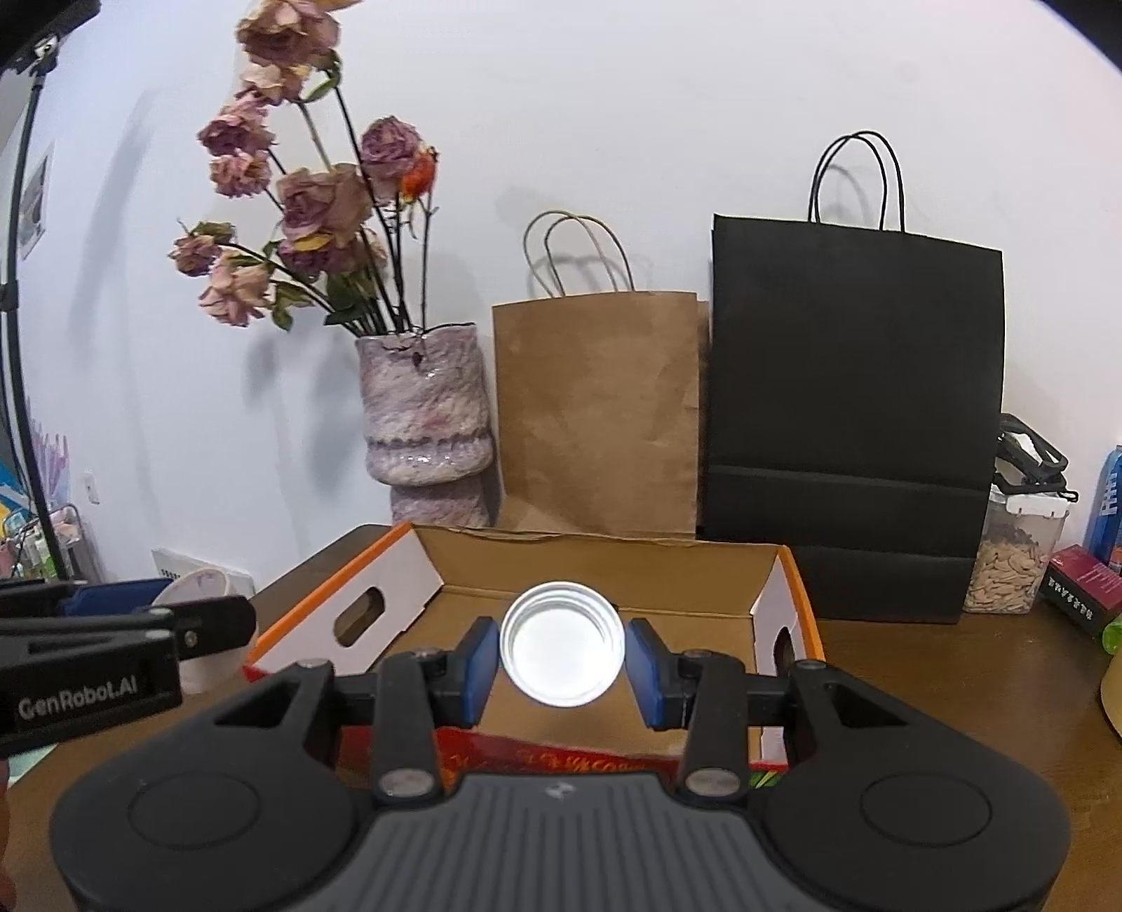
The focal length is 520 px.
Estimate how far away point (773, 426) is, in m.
0.378
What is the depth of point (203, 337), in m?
0.682
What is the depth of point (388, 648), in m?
0.386
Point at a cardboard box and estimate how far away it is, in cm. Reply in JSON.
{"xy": [738, 600], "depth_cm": 40.6}
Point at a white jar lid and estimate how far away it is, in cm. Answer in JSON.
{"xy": [562, 635], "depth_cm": 15.6}
